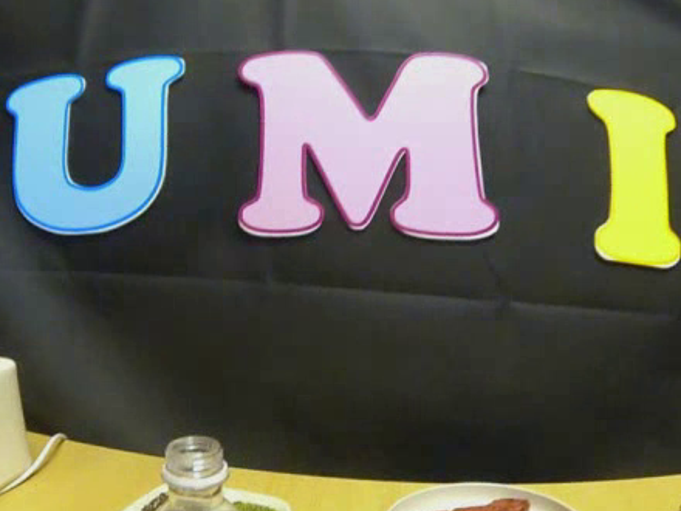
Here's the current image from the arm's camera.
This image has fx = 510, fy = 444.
What's the spatial distance between the surface at 225,132 and the surface at 579,102? Give it in mm. Just the number.
Answer: 509
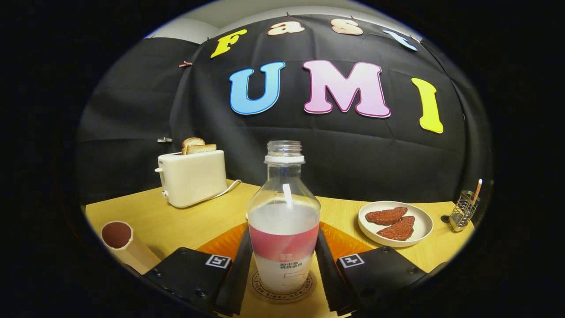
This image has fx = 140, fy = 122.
What's the spatial distance between the surface at 271,96 and the surface at 340,227? Give it in mm. Just the number.
Answer: 603
